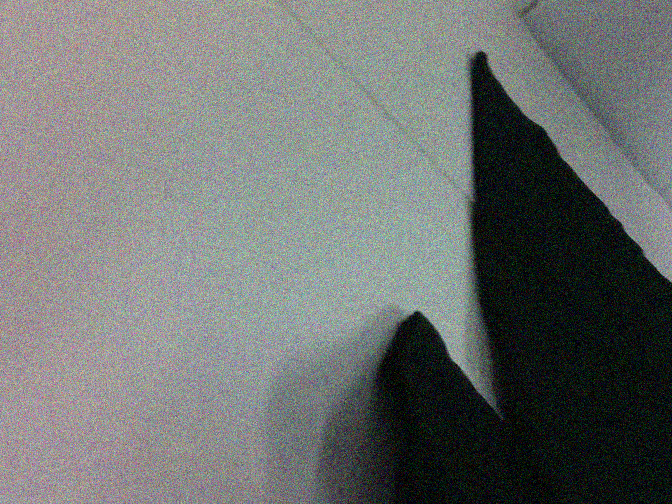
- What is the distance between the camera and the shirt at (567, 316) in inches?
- 17.6 inches
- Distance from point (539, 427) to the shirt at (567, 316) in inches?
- 6.0 inches
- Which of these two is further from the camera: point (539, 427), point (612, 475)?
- point (612, 475)
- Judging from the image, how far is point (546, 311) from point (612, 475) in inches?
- 4.1 inches
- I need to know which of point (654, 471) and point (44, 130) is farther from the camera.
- point (654, 471)
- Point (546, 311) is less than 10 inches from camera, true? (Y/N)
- N
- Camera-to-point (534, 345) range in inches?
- 15.0 inches
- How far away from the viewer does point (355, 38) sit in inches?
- 16.6 inches
